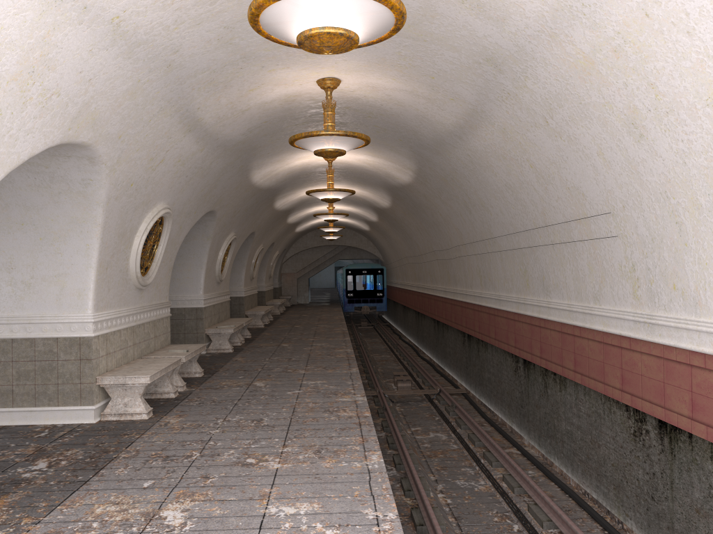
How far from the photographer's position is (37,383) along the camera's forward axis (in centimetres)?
694

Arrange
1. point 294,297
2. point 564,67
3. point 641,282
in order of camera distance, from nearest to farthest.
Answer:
point 564,67 < point 641,282 < point 294,297

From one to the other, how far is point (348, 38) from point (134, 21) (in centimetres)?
185

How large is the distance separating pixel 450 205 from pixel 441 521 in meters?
6.77

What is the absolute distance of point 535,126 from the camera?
6.34 m

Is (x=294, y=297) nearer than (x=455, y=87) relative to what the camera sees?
No

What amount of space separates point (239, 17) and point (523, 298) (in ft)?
19.1

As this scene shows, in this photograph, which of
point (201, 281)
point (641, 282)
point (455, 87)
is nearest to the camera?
point (641, 282)

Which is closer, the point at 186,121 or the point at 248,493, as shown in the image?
the point at 248,493

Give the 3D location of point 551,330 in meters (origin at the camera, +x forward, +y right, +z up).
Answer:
(8.14, 2.57, -0.84)

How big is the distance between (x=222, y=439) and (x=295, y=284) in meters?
27.1

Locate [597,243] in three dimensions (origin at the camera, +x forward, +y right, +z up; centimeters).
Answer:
(643, 251, 25)

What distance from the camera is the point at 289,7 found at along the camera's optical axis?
364 cm

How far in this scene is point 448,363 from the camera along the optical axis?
16.1 m

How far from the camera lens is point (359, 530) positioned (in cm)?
392

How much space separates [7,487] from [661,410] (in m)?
5.48

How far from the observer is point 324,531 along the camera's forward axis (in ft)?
12.8

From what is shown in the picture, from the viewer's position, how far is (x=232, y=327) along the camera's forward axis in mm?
13426

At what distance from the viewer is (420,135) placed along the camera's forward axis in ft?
30.4

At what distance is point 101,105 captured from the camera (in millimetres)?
5323

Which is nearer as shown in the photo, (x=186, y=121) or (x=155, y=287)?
(x=186, y=121)

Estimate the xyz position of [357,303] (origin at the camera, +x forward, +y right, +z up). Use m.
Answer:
(30.62, 0.05, -1.81)

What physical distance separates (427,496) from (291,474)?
280cm
